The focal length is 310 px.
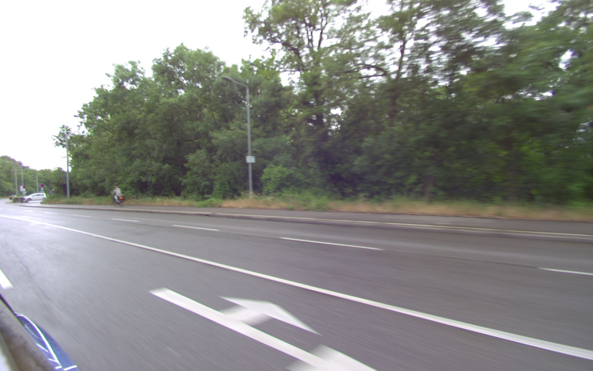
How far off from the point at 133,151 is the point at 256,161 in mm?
17344

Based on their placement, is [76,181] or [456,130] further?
[76,181]

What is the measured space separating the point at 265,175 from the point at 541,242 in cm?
1905

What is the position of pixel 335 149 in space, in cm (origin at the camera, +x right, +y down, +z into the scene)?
(245, -216, 1955)

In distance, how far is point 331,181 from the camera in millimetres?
19383

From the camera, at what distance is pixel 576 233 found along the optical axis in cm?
788

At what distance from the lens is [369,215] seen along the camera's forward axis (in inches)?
534

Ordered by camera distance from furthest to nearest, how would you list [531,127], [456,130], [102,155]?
1. [102,155]
2. [456,130]
3. [531,127]

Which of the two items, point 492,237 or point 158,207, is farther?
point 158,207

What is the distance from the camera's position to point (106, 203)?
32296mm

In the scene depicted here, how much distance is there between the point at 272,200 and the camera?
18.8 meters

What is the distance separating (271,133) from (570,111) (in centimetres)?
1857

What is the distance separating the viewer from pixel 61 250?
314 inches

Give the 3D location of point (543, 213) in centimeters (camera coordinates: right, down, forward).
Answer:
(820, 90, 1050)

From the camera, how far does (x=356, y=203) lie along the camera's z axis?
50.8 feet

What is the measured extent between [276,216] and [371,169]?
5.99 metres

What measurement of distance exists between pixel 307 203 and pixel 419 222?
708cm

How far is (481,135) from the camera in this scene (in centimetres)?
1274

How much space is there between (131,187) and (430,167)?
30710 millimetres

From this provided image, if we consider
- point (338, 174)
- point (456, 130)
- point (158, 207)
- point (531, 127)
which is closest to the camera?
point (531, 127)

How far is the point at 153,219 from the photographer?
16.7 m

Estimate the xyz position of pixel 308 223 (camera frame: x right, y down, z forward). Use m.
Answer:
(0.47, 1.46, 12.52)

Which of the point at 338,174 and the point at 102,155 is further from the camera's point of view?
the point at 102,155
